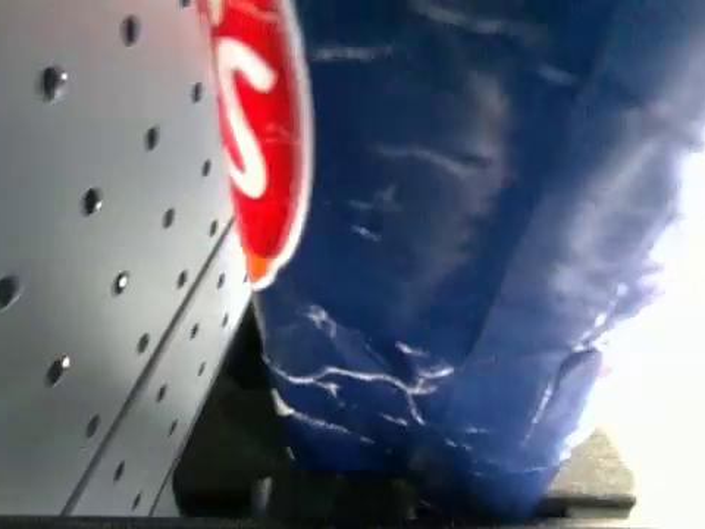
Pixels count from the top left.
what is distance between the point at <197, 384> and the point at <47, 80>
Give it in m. Approx. 0.129 m
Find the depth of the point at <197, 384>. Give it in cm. Approx. 18.0 cm
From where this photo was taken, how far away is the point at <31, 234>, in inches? Approx. 3.1 in
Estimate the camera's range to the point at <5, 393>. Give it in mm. Approx. 80 mm
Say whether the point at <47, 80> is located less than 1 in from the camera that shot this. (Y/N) N
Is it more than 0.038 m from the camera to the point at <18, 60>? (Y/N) Y
